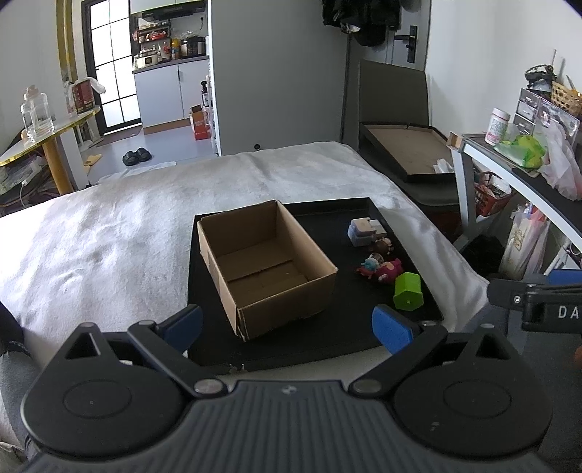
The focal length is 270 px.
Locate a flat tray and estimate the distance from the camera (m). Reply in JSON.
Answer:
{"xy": [411, 149], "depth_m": 0.870}

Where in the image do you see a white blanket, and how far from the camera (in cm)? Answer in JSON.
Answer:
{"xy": [108, 226], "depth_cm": 58.2}

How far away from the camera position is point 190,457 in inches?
1.39

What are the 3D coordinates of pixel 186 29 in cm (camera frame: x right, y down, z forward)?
(-108.1, -227.3, 208.4)

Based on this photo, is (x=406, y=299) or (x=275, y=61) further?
(x=275, y=61)

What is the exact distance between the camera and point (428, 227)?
1.807ft

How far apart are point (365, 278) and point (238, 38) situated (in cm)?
153.6

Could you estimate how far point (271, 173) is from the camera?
2.493 ft

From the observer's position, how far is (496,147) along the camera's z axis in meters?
0.413

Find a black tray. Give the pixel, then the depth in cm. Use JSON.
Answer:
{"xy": [312, 338], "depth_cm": 37.3}

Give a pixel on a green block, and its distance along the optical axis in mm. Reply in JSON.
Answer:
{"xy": [408, 292], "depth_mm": 386}

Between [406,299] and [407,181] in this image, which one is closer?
[406,299]

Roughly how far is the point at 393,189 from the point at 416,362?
2.215 feet

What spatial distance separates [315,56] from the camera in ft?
4.711

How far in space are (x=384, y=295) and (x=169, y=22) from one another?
126.54 inches

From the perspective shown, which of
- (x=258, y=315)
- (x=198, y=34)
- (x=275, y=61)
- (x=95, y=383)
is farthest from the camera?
(x=198, y=34)

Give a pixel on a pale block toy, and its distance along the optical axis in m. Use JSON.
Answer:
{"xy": [361, 230], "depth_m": 0.494}

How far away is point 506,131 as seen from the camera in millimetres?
420

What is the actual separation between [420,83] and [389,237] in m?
0.869

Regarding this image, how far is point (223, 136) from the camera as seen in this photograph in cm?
163.1

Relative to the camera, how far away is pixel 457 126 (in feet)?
2.868

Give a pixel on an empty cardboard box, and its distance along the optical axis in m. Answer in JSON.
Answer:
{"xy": [265, 262], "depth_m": 0.471}

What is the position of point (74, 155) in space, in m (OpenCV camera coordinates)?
(-1.471, -0.596, 1.375)
